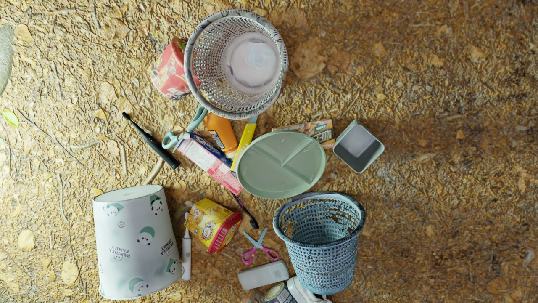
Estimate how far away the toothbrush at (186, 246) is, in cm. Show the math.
Edges: (187, 212), (186, 281)
Physical span across the line of sight ≈ 20.5 cm
Span in the image = √((187 - 186)² + (281 - 212)²) = 69 px
Focal length ≈ 390 px
Distance from the camera = focal length · physical span / span in the image = 390 · 20.5 / 69 = 115.9 cm
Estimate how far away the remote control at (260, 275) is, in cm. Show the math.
Edges: (239, 282), (288, 268)
Physical span across the line of sight ≈ 14.6 cm
Span in the image = √((288 - 239)² + (282 - 268)²) = 51 px
Distance from the camera = focal length · physical span / span in the image = 390 · 14.6 / 51 = 111.6 cm
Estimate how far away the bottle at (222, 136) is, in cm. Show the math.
Edges: (207, 113), (235, 154)
Physical span across the line of sight ≈ 13.1 cm
Span in the image = √((235 - 207)² + (154 - 113)²) = 50 px
Distance from the camera = focal length · physical span / span in the image = 390 · 13.1 / 50 = 102.2 cm
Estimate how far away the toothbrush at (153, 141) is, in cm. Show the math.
Edges: (122, 112), (177, 166)
Physical span across the line of sight ≈ 21.6 cm
Span in the image = √((177 - 122)² + (166 - 112)²) = 77 px
Distance from the camera = focal length · physical span / span in the image = 390 · 21.6 / 77 = 109.4 cm
